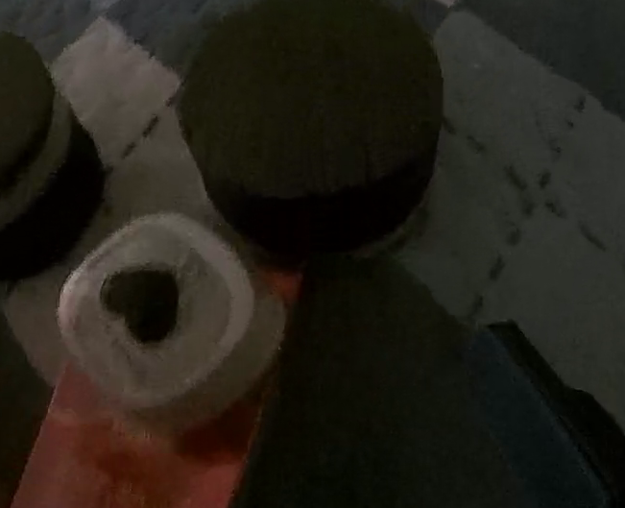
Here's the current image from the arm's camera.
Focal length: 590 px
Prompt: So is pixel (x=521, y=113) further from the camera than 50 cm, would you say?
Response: No.

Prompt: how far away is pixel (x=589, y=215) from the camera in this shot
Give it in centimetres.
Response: 20

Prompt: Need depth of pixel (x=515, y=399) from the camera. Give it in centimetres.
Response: 9

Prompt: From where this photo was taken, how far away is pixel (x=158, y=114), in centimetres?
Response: 22

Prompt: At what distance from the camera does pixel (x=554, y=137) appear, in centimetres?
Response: 21

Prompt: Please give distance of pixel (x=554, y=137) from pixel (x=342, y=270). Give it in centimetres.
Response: 10

